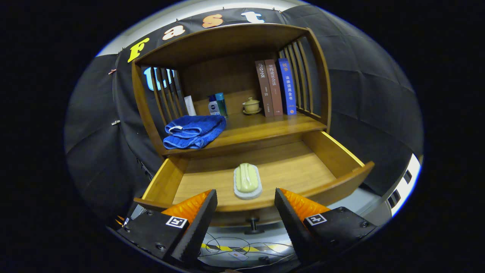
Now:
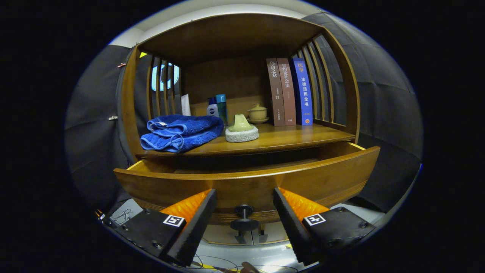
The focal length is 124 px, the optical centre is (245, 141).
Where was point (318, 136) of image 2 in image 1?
[299, 126]
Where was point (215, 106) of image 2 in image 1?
[215, 103]
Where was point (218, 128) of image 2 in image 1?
[222, 124]
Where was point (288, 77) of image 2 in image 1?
[274, 76]
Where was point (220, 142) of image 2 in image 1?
[226, 136]
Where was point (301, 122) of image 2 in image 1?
[286, 112]
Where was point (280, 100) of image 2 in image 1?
[269, 96]
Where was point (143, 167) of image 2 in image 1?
[169, 162]
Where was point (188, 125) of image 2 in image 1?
[202, 127]
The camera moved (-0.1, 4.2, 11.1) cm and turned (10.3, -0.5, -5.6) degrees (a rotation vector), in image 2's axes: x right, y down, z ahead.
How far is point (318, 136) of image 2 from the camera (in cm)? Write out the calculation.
Same point in image 1: (299, 126)
Lens distortion: too large to triangulate
Depth ≈ 23.7 cm
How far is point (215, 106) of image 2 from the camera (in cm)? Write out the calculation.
Same point in image 1: (215, 103)
Lens distortion: too large to triangulate
Depth ≈ 46.4 cm
